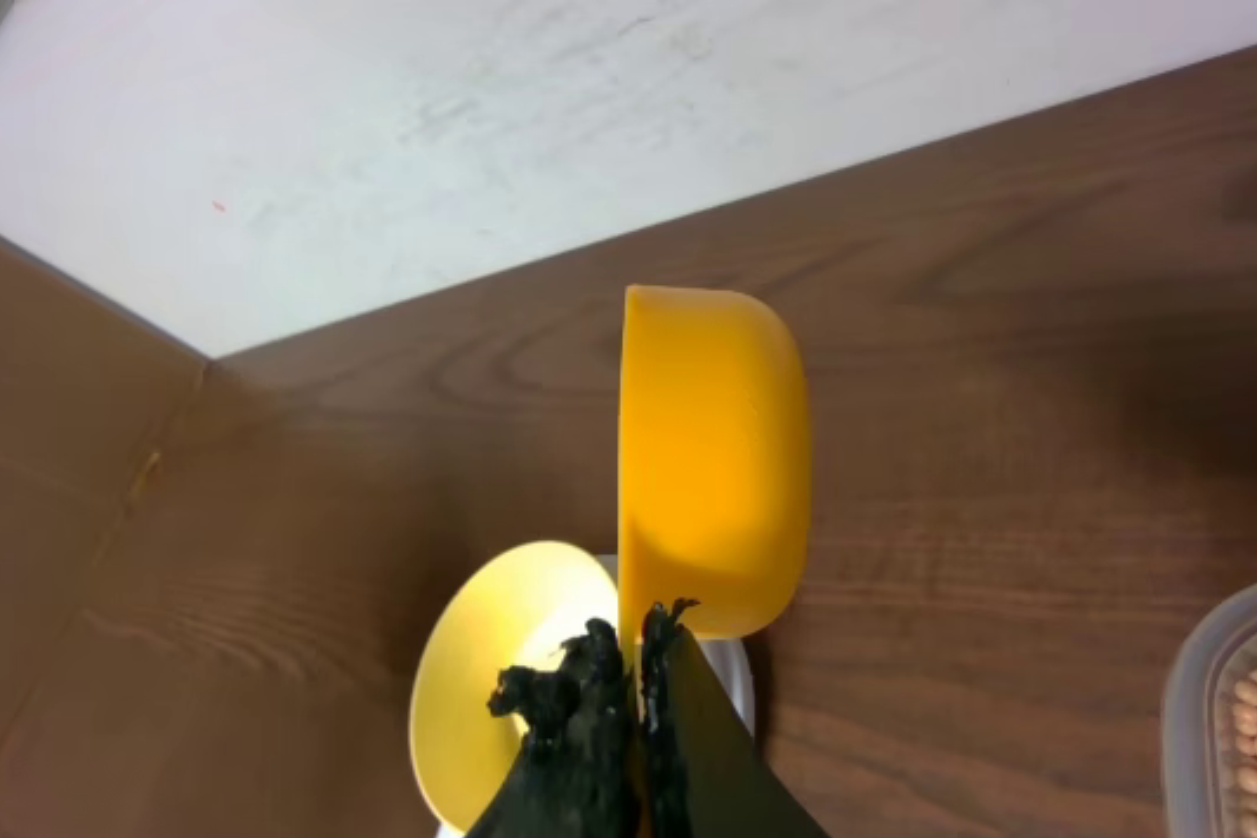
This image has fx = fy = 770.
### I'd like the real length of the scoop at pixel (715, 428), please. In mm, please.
Best guess, 55 millimeters.

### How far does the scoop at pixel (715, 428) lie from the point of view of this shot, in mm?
Depth: 112 millimeters.

